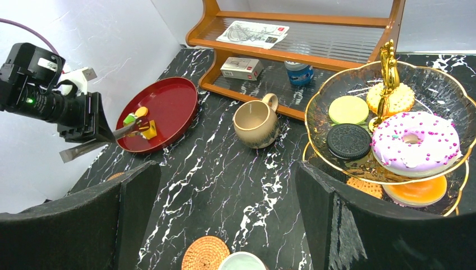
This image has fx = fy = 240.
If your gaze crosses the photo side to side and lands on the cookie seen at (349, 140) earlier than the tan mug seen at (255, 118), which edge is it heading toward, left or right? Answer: Left.
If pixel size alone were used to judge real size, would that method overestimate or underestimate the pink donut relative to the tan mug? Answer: Overestimate.
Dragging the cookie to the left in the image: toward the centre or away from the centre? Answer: Toward the centre.
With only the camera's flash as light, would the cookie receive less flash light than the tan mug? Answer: No.
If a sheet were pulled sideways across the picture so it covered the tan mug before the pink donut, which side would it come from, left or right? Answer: Left.
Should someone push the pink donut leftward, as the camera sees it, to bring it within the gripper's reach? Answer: Yes.
